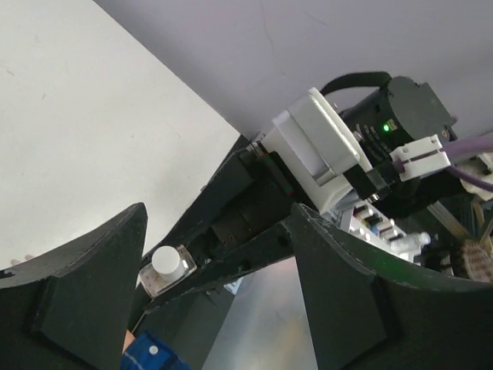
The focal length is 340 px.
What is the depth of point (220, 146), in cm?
79.0
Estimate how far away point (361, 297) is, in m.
0.074
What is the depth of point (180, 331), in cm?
55.6
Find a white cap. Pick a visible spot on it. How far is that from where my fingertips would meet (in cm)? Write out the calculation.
Where the fingertips would meet: pixel (218, 208), depth ~ 14.9 cm
White cap: pixel (167, 265), depth ~ 20.2 cm
Ahead = object depth - fingertip depth = 20.2 - 14.9 = 5.3 cm
Right of the fingertips ~ -3.1 cm
Down from the fingertips ~ 4.0 cm
Straight-line distance = sqrt(ahead**2 + right**2 + down**2) = sqrt(5.3**2 + (-3.1)**2 + 4.0**2) = 7.3 cm
